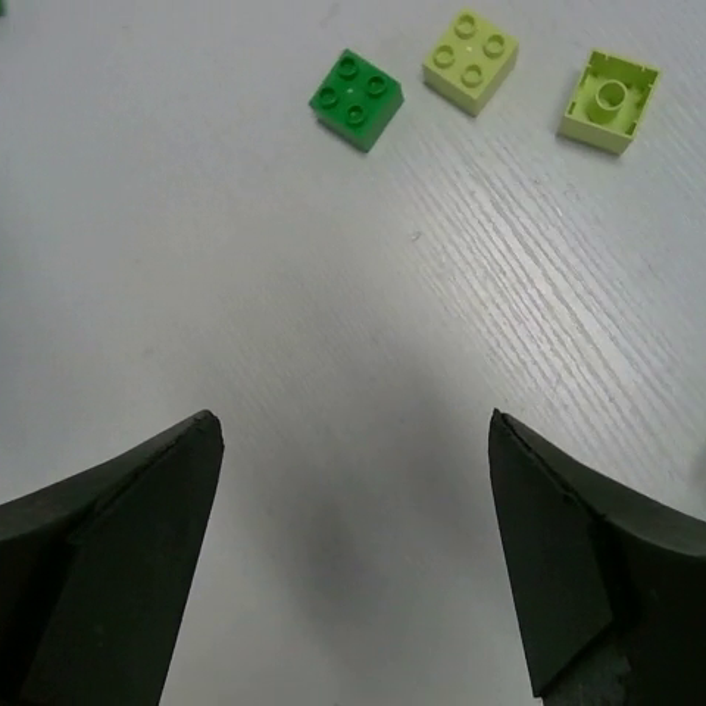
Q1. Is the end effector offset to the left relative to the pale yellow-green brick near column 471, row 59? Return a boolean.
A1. true

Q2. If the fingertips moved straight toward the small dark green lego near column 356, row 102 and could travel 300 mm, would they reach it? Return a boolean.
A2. true

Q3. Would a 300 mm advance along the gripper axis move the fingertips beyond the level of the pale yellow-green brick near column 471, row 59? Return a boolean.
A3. true

